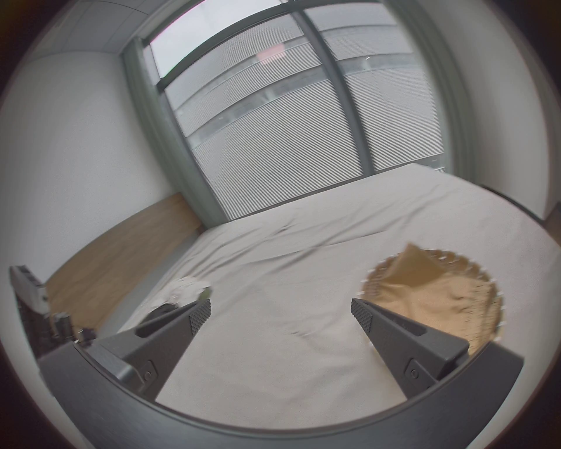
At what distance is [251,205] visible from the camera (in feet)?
4.580

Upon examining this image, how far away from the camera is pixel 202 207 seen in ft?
4.383

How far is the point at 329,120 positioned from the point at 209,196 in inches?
47.70

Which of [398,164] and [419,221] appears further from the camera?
[398,164]

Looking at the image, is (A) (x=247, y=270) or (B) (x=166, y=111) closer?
(A) (x=247, y=270)

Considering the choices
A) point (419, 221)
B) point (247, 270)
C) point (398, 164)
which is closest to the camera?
point (419, 221)

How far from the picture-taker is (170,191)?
4.096 ft

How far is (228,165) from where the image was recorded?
4.163 feet

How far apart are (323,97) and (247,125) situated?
0.638m

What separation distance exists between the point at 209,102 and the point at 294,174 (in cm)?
100.1

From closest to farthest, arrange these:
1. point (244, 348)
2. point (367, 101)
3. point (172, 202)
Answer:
point (244, 348), point (367, 101), point (172, 202)

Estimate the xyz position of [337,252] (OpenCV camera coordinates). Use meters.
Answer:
(0.188, 0.091, 0.479)

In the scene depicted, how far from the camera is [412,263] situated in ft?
0.799

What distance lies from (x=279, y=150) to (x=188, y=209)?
1.004 meters

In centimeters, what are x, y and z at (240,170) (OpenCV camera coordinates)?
(-35.2, -47.9, 127.3)

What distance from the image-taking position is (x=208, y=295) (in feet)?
1.772

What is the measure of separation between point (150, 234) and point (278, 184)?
3.639 feet

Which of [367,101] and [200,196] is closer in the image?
[367,101]

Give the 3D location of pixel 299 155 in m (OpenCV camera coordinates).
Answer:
(0.156, -0.556, 1.152)

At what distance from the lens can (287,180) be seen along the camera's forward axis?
49.16 inches

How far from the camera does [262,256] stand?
640 mm

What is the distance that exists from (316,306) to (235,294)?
0.298m

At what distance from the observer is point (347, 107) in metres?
0.852
